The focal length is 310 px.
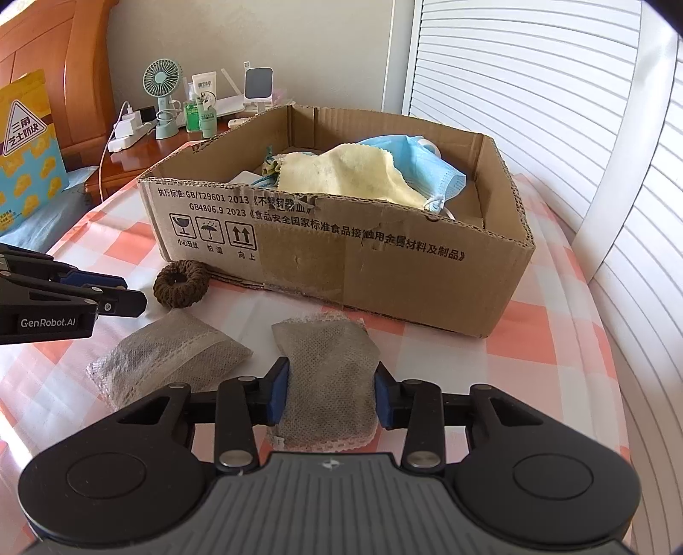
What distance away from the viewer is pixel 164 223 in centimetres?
20.2

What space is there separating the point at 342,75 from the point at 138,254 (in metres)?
0.847

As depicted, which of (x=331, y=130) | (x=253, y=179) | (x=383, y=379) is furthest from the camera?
(x=331, y=130)

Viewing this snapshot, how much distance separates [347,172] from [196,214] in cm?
13.3

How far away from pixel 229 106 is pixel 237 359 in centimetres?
78.9

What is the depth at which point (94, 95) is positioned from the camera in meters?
0.512

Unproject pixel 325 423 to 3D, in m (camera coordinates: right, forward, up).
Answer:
(-0.001, 0.117, -0.050)

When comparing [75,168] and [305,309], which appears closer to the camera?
[305,309]

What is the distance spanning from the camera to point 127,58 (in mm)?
605

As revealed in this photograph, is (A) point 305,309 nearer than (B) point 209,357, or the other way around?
(B) point 209,357

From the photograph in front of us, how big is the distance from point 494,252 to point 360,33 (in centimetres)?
91.6

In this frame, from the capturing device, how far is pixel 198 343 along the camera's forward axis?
163 millimetres

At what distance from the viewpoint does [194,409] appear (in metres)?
0.081

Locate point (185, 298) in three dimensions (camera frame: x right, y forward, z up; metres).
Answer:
(-0.095, 0.194, -0.003)

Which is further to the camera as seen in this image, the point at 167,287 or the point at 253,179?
the point at 253,179

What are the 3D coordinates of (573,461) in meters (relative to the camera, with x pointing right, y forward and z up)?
(0.051, 0.045, -0.035)

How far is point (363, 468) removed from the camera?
0.054 metres

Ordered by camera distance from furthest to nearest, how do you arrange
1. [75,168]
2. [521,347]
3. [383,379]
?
[75,168]
[521,347]
[383,379]

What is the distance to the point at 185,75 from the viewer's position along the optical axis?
704mm

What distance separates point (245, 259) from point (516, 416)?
7.01 inches

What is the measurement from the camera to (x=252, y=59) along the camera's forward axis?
0.715 meters

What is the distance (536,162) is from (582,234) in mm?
168

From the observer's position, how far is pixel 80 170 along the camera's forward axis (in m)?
0.602
